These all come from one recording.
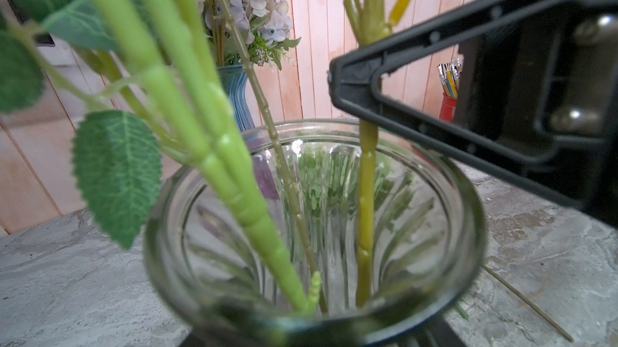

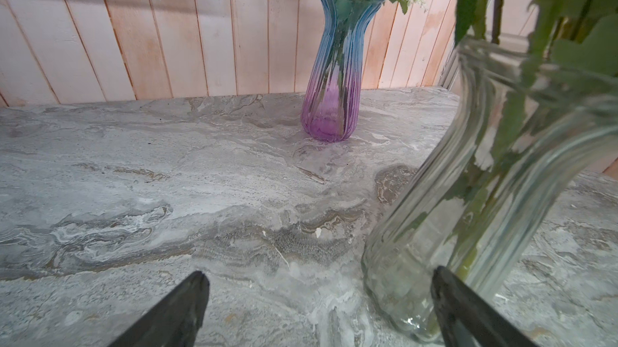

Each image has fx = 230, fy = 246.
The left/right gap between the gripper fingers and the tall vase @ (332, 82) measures 2.2 centimetres to the right.
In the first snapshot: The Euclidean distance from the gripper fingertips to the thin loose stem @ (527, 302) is 28.3 centimetres.
